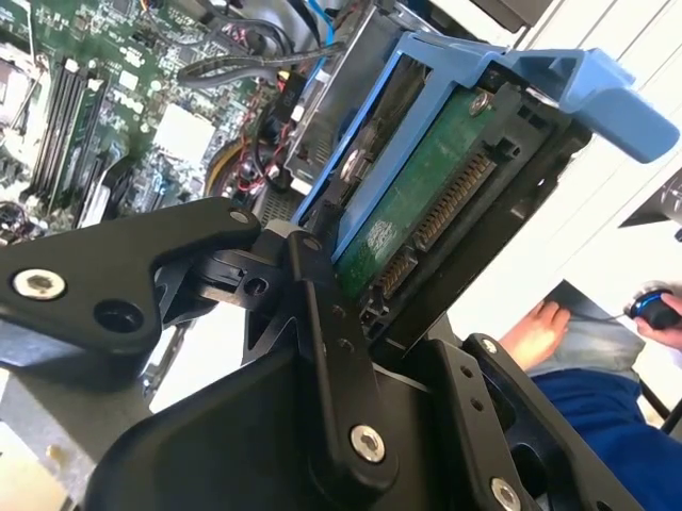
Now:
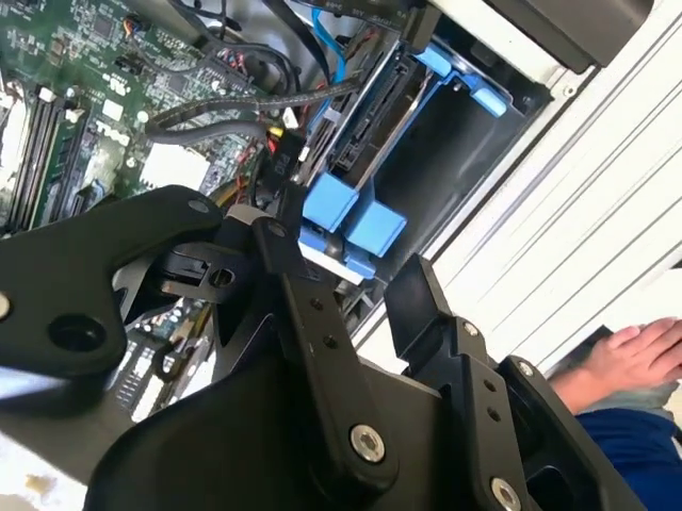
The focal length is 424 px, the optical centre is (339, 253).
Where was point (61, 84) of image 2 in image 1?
[82, 57]
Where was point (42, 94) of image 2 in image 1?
[67, 64]
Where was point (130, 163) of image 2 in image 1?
[144, 129]
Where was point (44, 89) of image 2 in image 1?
[69, 61]
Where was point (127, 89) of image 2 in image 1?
[141, 61]
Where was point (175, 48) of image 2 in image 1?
[184, 24]
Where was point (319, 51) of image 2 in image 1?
[311, 20]
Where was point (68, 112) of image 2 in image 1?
[91, 81]
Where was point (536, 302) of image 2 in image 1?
[506, 255]
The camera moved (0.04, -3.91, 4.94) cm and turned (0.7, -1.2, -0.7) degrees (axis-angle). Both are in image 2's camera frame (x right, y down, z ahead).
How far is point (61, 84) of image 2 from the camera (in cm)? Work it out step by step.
Match in image 1: (82, 57)
Lens distortion: small
Corrected for the turn = (82, 57) rotated by (-0.7, 1.2, 0.7) degrees = (98, 63)
Shift in x = 98 - 61 = 37 px
Pixels from centre = 98 - 339 = -241 px
Depth = (focal length · move right - pixels from centre · move ahead) / shift = (424 · 0.04 - (-241) · 4.94) / 37 = (16.96 - (-1190.54)) / 37 = 1207.5 / 37 = 32.6 cm
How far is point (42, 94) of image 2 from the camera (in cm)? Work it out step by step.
Match in image 1: (67, 64)
Lens distortion: small
Corrected for the turn = (67, 64) rotated by (-0.7, 1.2, 0.7) degrees = (83, 69)
Shift in x = 83 - 42 = 41 px
Pixels from centre = 83 - 339 = -256 px
Depth = (focal length · move right - pixels from centre · move ahead) / shift = (424 · 0.04 - (-256) · 4.94) / 41 = (16.96 - (-1264.64)) / 41 = 1281.6 / 41 = 31.3 cm
